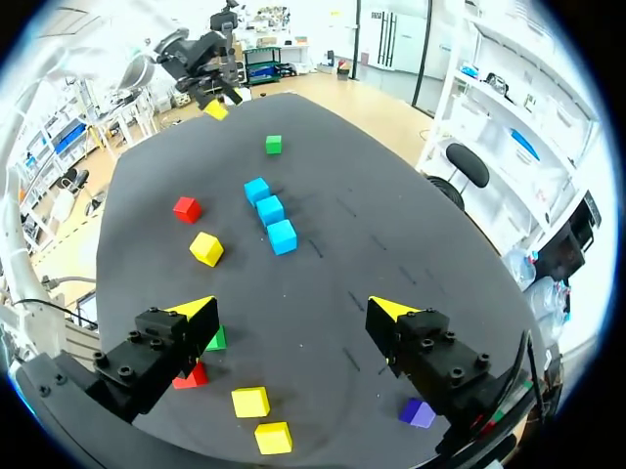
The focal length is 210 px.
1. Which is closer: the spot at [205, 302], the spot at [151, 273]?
The spot at [205, 302]
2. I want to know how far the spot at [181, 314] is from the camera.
2.8 inches
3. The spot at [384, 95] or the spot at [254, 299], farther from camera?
The spot at [384, 95]
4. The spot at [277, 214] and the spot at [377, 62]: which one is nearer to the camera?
The spot at [277, 214]
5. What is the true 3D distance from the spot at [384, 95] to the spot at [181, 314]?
161.2 inches
